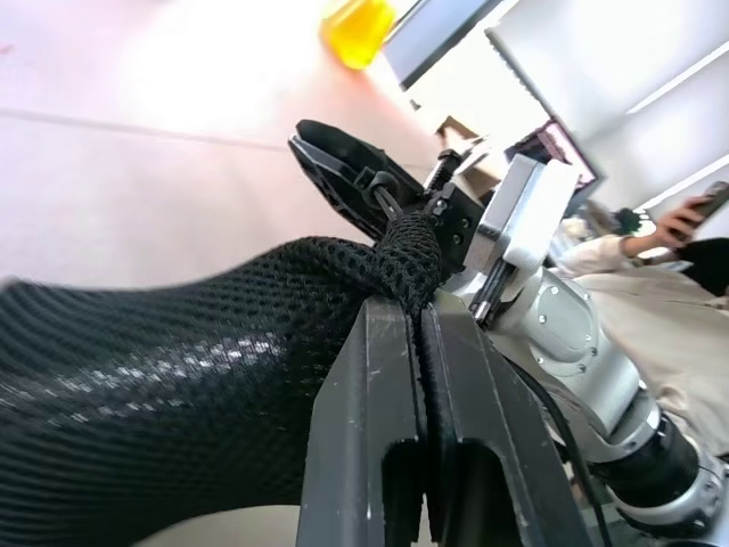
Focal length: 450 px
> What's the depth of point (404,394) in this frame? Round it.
6 centimetres
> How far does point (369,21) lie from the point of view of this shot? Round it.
62 centimetres
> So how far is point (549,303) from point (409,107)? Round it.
65 centimetres
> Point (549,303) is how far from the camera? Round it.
23 centimetres
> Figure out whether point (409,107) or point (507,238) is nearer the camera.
Point (507,238)
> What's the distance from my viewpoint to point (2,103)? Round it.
22 centimetres
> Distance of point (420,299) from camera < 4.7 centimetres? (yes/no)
No
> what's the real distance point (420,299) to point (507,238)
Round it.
10 centimetres
